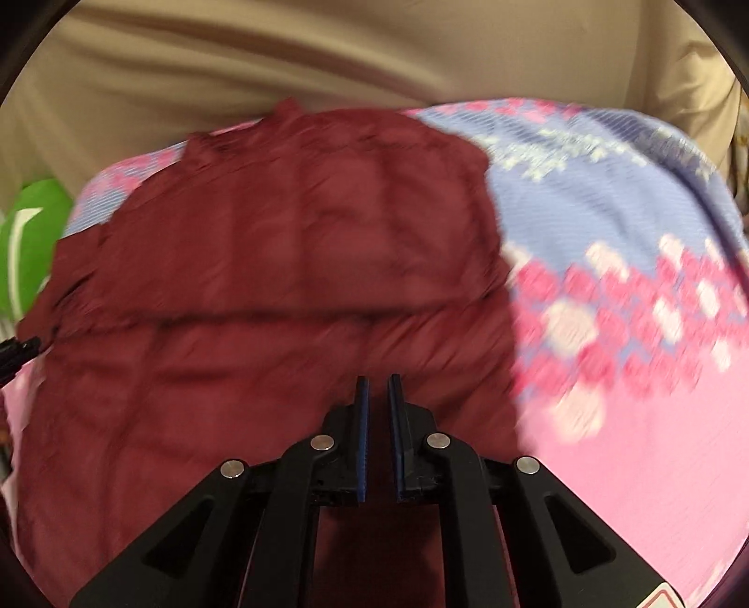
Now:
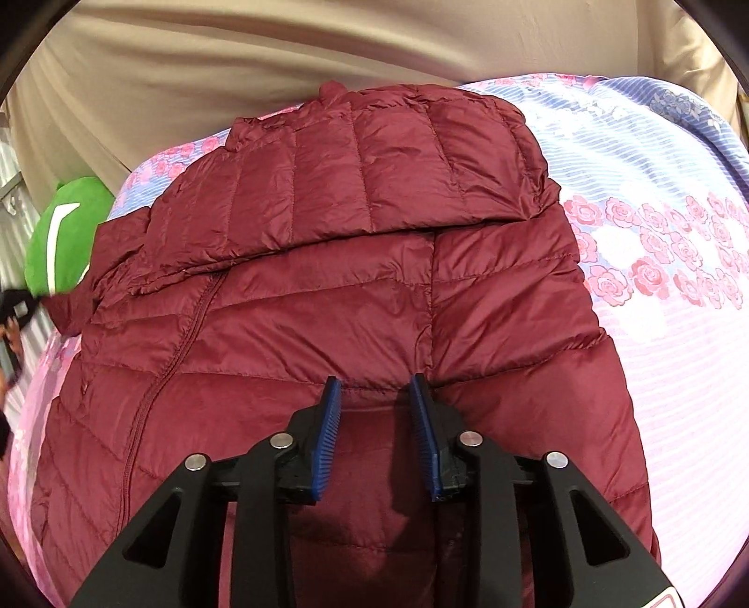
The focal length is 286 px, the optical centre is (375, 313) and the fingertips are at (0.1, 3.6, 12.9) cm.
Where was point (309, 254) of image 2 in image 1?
[245, 326]
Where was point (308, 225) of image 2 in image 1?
[241, 297]
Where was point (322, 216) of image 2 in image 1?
[256, 287]
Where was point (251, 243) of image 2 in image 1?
[189, 305]
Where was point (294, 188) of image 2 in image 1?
[231, 246]
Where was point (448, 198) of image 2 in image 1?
[386, 278]
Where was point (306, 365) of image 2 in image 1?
[241, 444]
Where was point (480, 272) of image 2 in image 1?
[409, 370]
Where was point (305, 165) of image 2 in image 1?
[244, 219]
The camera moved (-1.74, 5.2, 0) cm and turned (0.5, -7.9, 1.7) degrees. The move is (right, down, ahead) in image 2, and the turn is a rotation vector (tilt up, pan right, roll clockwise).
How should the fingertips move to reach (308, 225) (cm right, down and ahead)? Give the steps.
Same point in image 1: (241, 297)
Lens distortion: small
Corrected for the turn = (241, 297) rotated by (-0.5, 7.9, -1.7) degrees = (286, 303)
Parallax in y = 303 - 225 = 78 px
Pixels from centre = 303 - 313 = -10 px
Depth = (focal length · move down - pixels from centre · move ahead) / parallax = (286 · 5.2 - (-10) · 0) / 78 = (1487.2 - 0) / 78 = 1487.2 / 78 = 19.1 cm
Right of the camera ≈ -4.8 cm
Down from the camera ≈ -6.2 cm
Offset = (right, down, depth) - fingertips = (-4.8, -6.2, 19.1) - (0.1, 3.6, 12.9) = (-4.9, -9.8, 6.2) cm
Would the fingertips close on that exact spot? no
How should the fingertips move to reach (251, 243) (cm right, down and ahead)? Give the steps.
Same point in image 1: (189, 305)
Lens distortion: too large to triangulate
Estimated depth ≈ 19.3 cm
Right of the camera ≈ -9.2 cm
Down from the camera ≈ -5.2 cm
Offset = (right, down, depth) - fingertips = (-9.2, -5.2, 19.3) - (0.1, 3.6, 12.9) = (-9.3, -8.8, 6.4) cm
Would the fingertips close on that exact spot? no
